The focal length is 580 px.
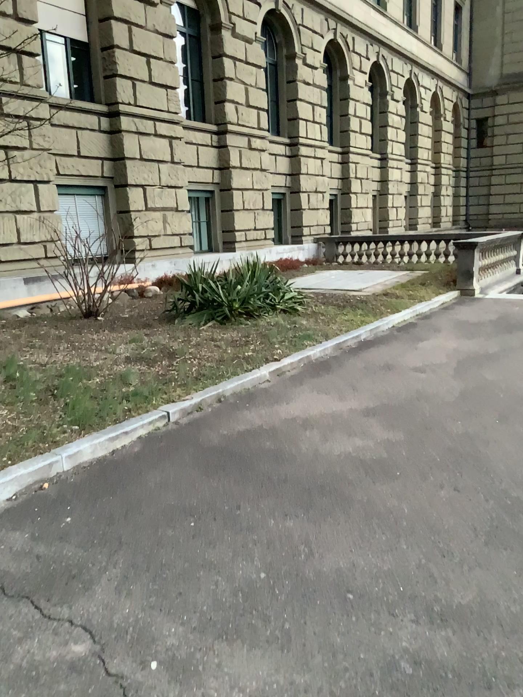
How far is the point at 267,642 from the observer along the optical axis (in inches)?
85.3

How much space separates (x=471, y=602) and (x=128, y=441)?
251 centimetres

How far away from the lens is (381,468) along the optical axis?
3615mm

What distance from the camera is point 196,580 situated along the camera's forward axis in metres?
2.54

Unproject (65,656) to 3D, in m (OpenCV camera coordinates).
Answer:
(-0.71, 1.15, 2.11)

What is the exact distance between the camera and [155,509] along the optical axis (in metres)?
3.15

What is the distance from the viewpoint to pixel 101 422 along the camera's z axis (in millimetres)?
4289

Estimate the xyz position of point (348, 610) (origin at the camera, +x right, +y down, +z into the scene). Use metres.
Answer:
(0.36, 1.09, 2.34)

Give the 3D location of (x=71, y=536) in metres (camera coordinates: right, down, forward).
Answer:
(-0.95, 0.98, 2.89)

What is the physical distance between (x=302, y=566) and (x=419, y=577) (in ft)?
1.69

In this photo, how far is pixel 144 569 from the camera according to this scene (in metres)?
2.62

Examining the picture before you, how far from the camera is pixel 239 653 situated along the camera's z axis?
83.0 inches

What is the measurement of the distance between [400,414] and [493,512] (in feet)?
4.93

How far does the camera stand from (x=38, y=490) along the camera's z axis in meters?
3.41

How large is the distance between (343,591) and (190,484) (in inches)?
49.7

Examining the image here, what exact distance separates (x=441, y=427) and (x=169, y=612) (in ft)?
8.54

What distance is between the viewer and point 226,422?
4.46 meters
